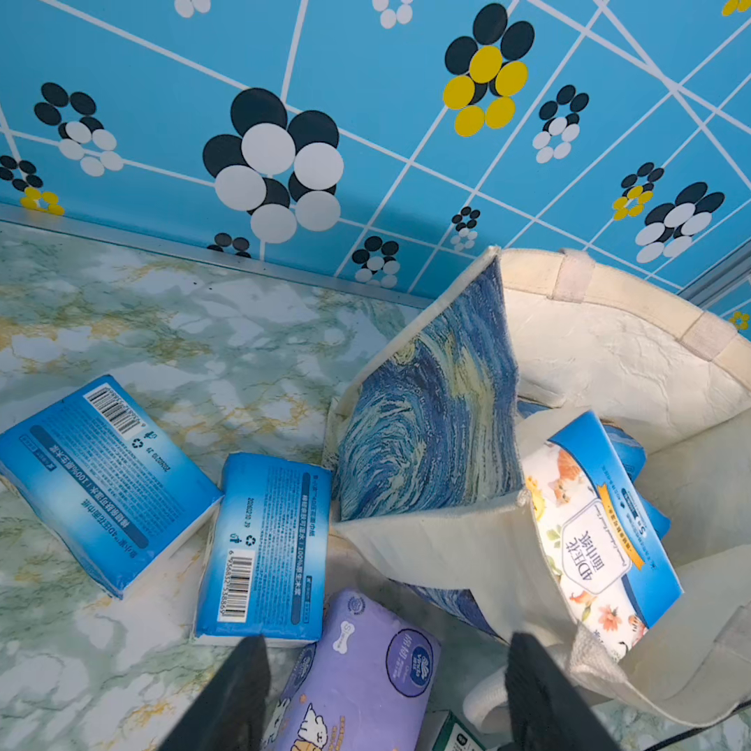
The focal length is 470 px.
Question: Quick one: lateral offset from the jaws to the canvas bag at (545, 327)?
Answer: Laterally, the canvas bag at (545, 327) lies away from the gripper tips by 13.3 cm right.

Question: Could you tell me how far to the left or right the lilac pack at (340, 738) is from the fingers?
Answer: Measured left/right from the fingertips, the lilac pack at (340, 738) sits 2.8 cm left.

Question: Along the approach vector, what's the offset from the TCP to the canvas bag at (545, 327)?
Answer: In the gripper's forward direction, the gap from the tips to the canvas bag at (545, 327) measures 29.4 cm.

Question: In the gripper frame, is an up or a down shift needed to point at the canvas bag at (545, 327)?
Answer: To aim directly at the canvas bag at (545, 327), the end effector must shift, in its own frame, down.

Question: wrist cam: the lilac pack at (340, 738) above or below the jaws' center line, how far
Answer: On the wrist cam picture, the lilac pack at (340, 738) is away from where the fingers aim, vertically, by 27.3 cm down.

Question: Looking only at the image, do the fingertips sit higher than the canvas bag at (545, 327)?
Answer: No.

